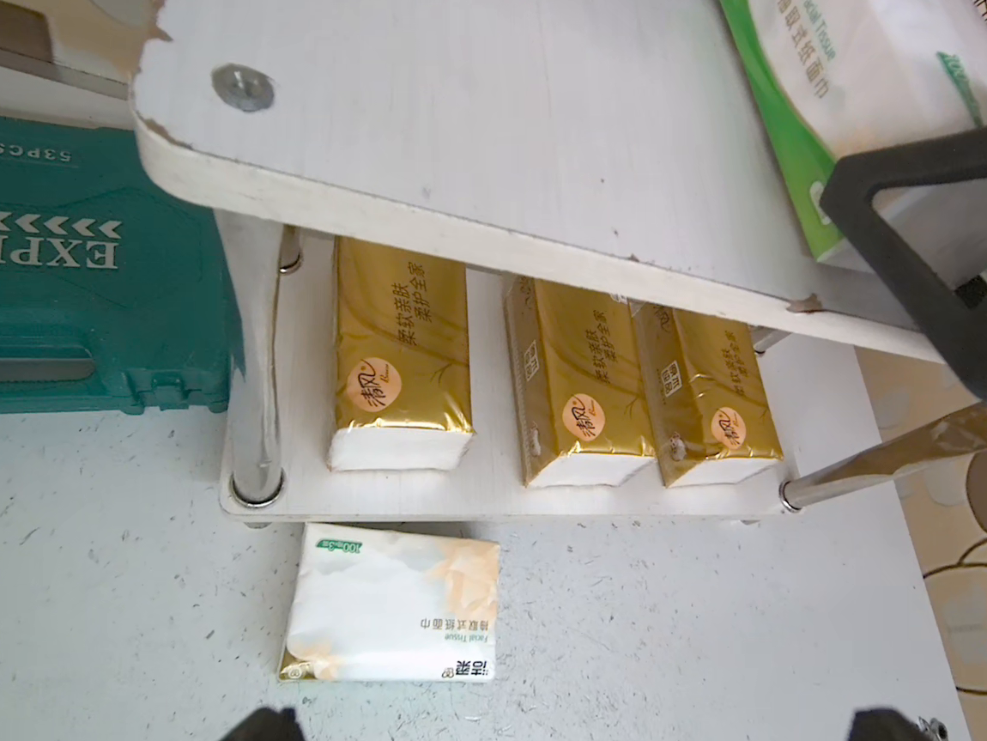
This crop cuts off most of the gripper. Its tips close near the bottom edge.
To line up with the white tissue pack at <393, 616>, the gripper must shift left.
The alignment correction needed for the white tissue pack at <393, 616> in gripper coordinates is 12cm to the left and 19cm down.
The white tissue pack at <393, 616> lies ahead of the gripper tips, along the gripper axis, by 21cm.
